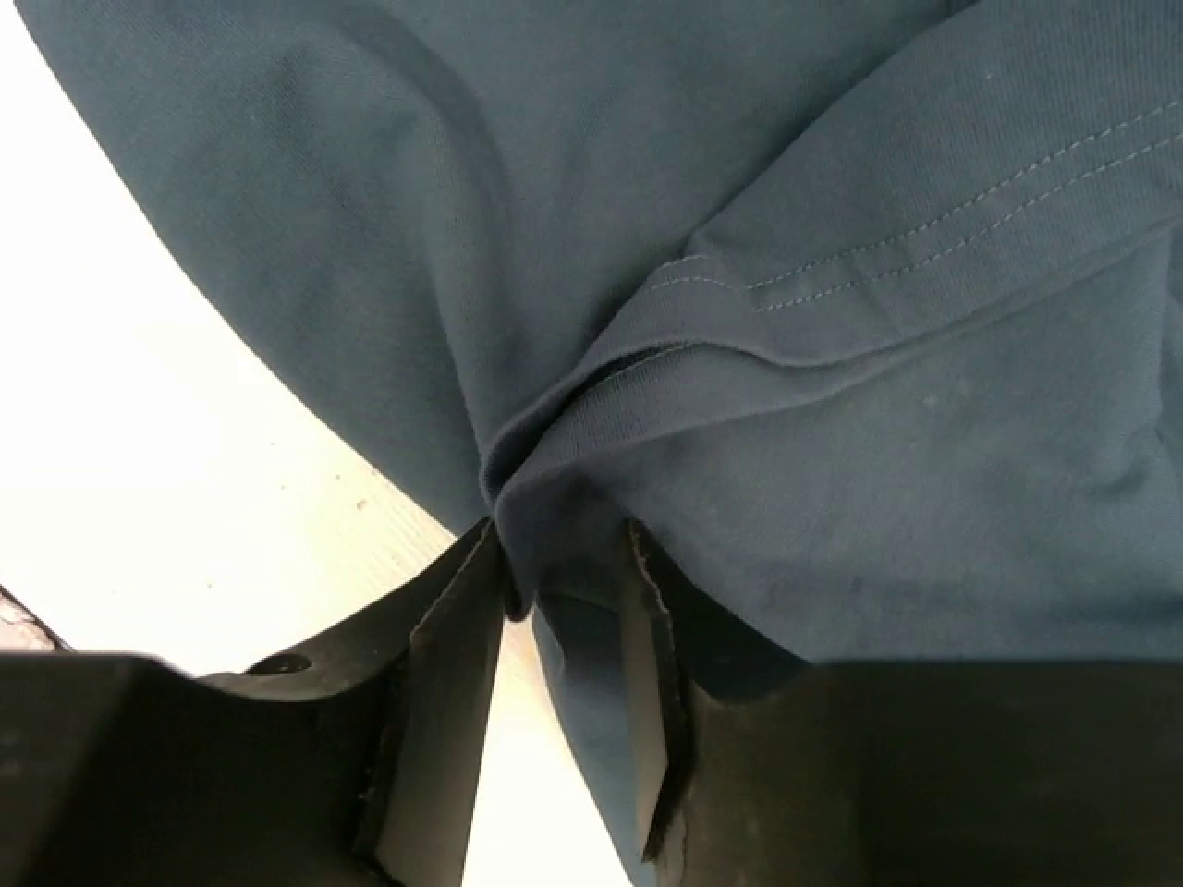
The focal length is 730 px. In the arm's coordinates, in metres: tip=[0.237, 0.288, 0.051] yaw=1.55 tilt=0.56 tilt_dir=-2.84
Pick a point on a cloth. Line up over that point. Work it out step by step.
Cloth: pixel (799, 285)
Going straight down, the gripper lands at: (561, 535)
Gap right in the image: about 0.043 m
Gap up in the image: about 0.050 m
Image right, in the arm's axes = (cos(yaw), sin(yaw)) = (cos(1.55), sin(1.55)) = (0.021, 1.000)
Image up, in the arm's axes = (-sin(yaw), cos(yaw)) = (-1.000, 0.021)
Move = gap right * image right + gap up * image up = 0.043 * (0.021, 1.000) + 0.050 * (-1.000, 0.021) = (-0.049, 0.044) m
Goal = tip + move = (0.237, 0.288) + (-0.049, 0.044) = (0.188, 0.332) m
Distance to move = sqrt((-0.049)^2 + 0.044^2) = 0.066 m
Lined up already (within 0.02 m)? 0.066 >= 0.02, so no
